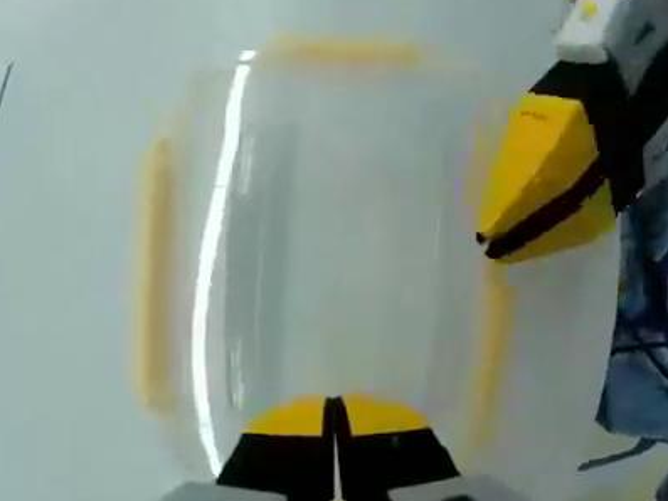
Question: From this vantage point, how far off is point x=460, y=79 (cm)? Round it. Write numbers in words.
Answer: Twenty centimetres

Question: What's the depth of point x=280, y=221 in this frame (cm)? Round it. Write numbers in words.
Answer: Twenty centimetres

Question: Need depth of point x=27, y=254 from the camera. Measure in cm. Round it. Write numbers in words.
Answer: Twenty-one centimetres

